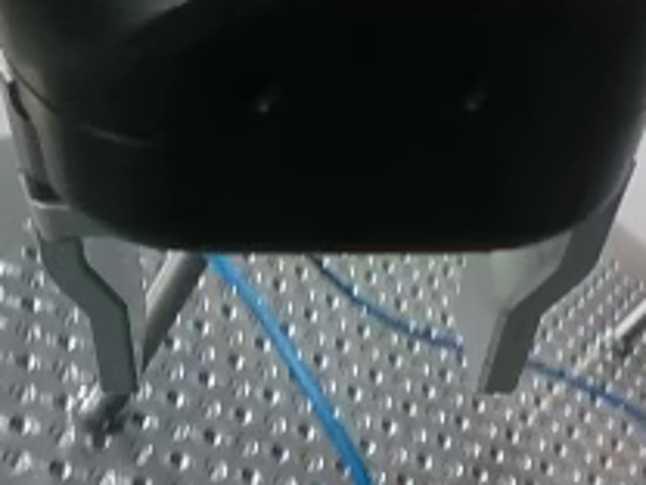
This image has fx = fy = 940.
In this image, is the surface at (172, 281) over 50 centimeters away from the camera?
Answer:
no
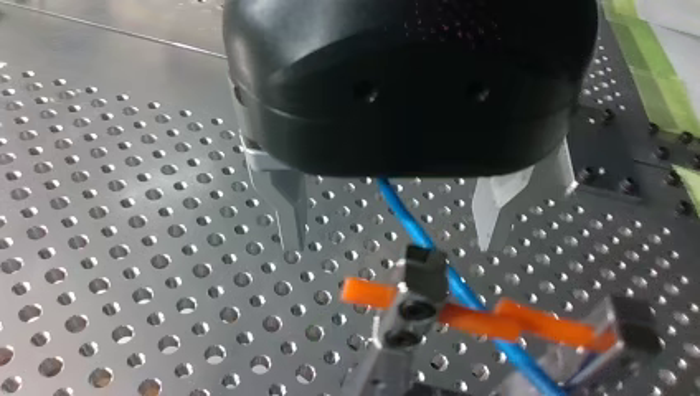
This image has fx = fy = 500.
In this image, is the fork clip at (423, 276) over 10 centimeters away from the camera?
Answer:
no
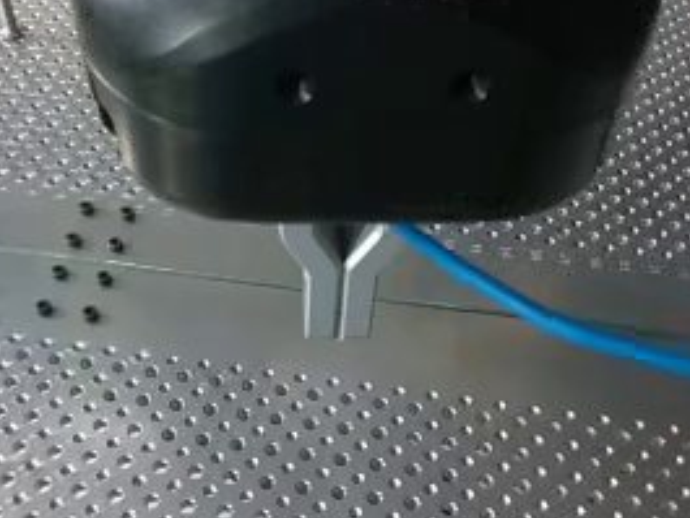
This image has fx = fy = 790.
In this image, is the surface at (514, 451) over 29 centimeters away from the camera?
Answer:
yes
